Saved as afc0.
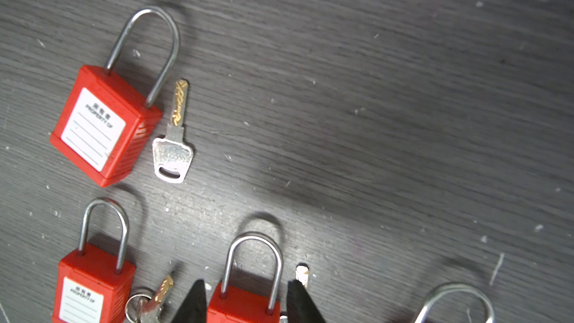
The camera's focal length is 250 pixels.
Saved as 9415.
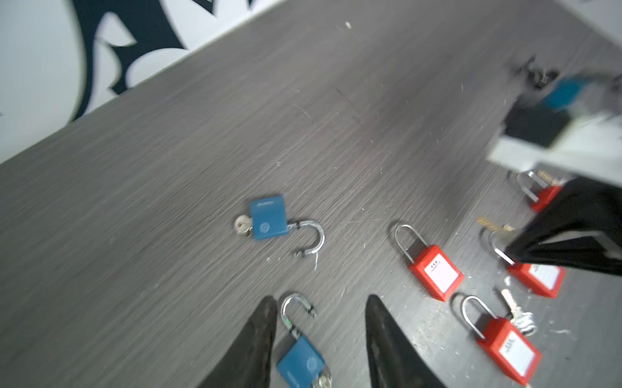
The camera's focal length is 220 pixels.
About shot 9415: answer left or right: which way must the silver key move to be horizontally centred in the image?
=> Left
